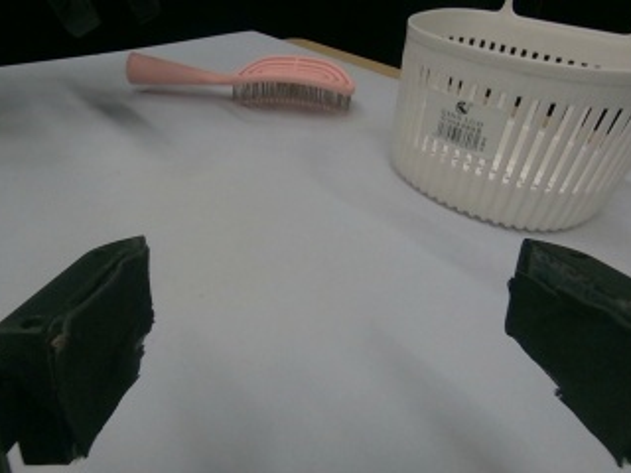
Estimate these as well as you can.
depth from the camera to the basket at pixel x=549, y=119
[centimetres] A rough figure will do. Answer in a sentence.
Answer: Measured from the camera, the basket at pixel x=549, y=119 is 23 cm away.
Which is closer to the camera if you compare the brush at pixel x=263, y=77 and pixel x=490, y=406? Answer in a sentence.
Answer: Of the brush at pixel x=263, y=77 and pixel x=490, y=406, the shallower in depth is pixel x=490, y=406.
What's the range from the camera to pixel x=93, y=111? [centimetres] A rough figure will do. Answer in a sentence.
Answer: The estimated depth of pixel x=93, y=111 from the camera is 39 cm.
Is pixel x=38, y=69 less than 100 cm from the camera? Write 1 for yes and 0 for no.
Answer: 1
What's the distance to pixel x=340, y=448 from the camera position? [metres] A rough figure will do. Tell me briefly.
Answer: From the lens, pixel x=340, y=448 is about 0.16 m away.
